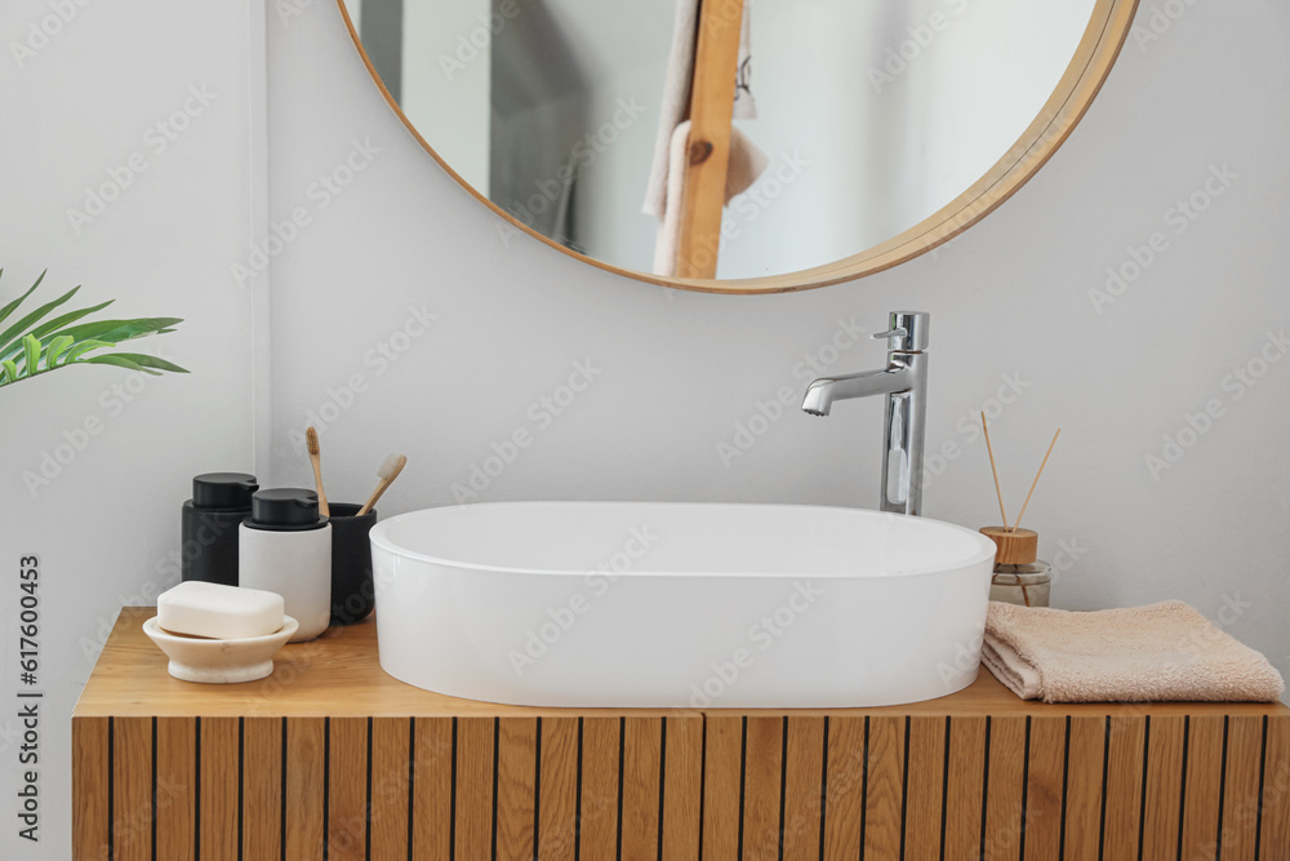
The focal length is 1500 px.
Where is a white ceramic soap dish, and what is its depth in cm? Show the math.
Location: (219, 653)
Edges: (148, 638), (275, 653)
Span in pixels = sqrt((275 - 148)^2 + (653 - 638)^2) = 128 px
Real span ≈ 9.7 cm
Depth = focal length * real span / span in pixels = 1500 * 9.7 / 128 = 113.7 cm
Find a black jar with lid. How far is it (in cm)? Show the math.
Location: (214, 526)
Edges: (201, 581), (227, 473)
Span in pixels = sqrt((227 - 201)^2 + (581 - 473)^2) = 111 px
Real span ≈ 9.6 cm
Depth = focal length * real span / span in pixels = 1500 * 9.6 / 111 = 129.7 cm
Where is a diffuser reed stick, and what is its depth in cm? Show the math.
Location: (992, 469)
Edges: (981, 411), (1005, 528)
Span in pixels = sqrt((1005 - 981)^2 + (528 - 411)^2) = 119 px
Real span ≈ 11.4 cm
Depth = focal length * real span / span in pixels = 1500 * 11.4 / 119 = 143.7 cm
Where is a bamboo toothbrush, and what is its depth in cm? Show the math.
Location: (317, 469)
Edges: (310, 425), (325, 516)
Span in pixels = sqrt((325 - 310)^2 + (516 - 425)^2) = 92 px
Real span ≈ 8.3 cm
Depth = focal length * real span / span in pixels = 1500 * 8.3 / 92 = 135.3 cm
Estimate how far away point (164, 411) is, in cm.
135.7
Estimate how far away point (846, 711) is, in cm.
112.2
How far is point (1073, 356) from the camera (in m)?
1.48
